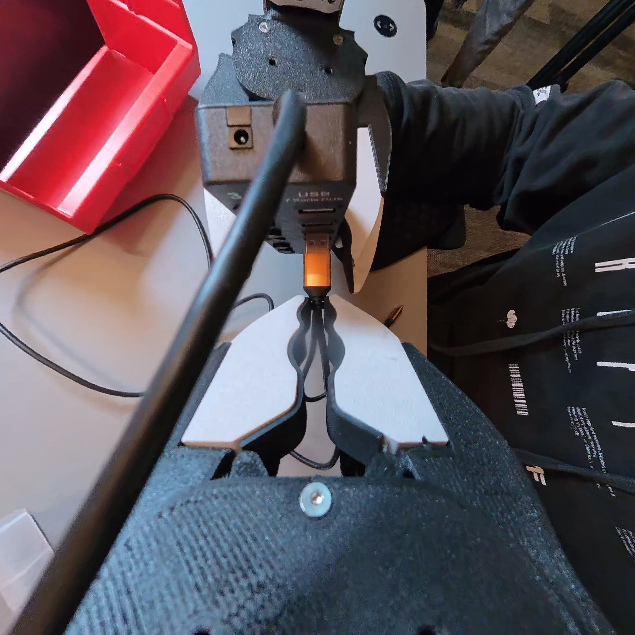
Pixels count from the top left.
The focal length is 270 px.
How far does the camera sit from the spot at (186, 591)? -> 4.0 centimeters
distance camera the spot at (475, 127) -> 26.5 centimeters
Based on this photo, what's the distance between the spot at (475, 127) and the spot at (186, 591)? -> 36.7 centimeters
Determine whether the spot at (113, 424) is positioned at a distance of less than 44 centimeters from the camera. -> yes
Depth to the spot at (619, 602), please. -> 18.7 centimeters
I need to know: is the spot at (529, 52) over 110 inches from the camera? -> no
